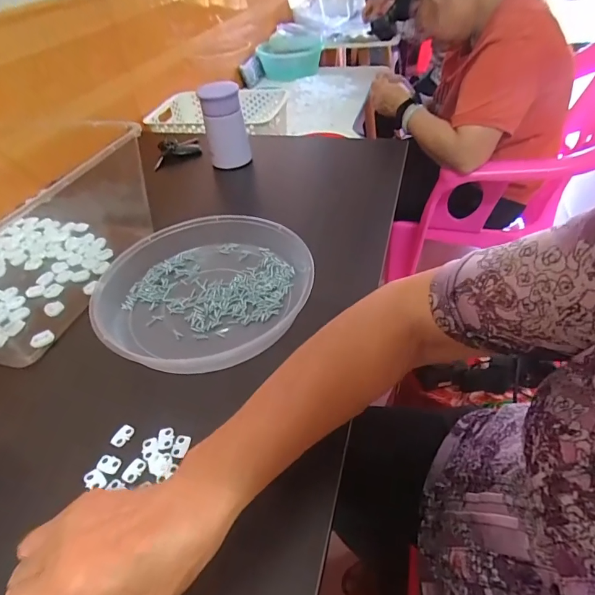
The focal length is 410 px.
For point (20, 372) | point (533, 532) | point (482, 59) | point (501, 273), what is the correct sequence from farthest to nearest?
point (482, 59) → point (20, 372) → point (533, 532) → point (501, 273)

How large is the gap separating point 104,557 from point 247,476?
82 millimetres

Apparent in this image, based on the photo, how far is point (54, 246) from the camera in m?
0.57

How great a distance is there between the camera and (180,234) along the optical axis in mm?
536

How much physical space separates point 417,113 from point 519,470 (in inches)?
36.19

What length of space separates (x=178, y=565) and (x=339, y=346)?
0.16 m

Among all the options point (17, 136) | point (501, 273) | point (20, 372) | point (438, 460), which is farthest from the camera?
point (17, 136)

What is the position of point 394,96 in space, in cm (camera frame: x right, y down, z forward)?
(24.6, -51.0, 103.3)

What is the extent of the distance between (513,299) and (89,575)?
26.7 centimetres

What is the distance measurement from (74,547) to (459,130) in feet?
3.24

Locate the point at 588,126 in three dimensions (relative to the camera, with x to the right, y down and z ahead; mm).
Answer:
(795, -467, 1112)

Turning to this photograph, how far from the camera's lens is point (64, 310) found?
473mm

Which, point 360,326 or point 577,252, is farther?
point 360,326

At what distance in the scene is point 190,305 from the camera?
0.46m

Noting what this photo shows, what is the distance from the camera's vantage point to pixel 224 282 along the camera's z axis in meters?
0.48

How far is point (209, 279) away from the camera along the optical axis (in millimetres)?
490

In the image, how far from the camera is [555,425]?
25.1 centimetres

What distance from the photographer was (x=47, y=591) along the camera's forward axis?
192 mm

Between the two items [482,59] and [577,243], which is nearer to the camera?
[577,243]

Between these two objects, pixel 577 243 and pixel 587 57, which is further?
pixel 587 57

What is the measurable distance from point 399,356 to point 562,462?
113 millimetres

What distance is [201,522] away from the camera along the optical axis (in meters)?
0.22

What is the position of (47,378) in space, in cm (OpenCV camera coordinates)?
(-25.6, 8.3, 41.8)
